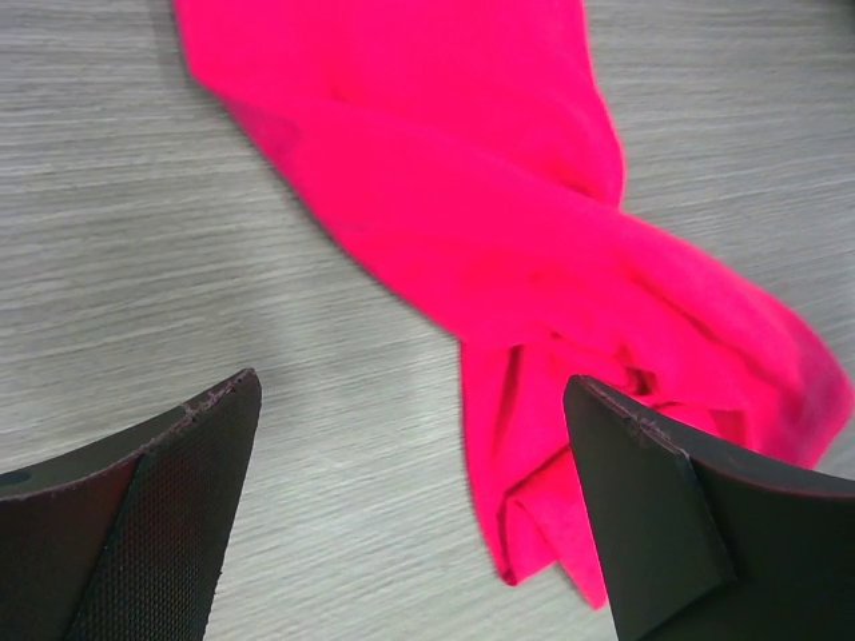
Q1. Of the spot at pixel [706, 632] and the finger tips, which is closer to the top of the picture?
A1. The finger tips are closer to the top edge than the spot at pixel [706, 632].

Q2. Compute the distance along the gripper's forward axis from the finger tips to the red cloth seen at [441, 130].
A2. Something like 148 mm.

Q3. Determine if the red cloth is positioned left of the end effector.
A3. no

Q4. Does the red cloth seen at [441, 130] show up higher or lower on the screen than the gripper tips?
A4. The red cloth seen at [441, 130] is higher in the photo.

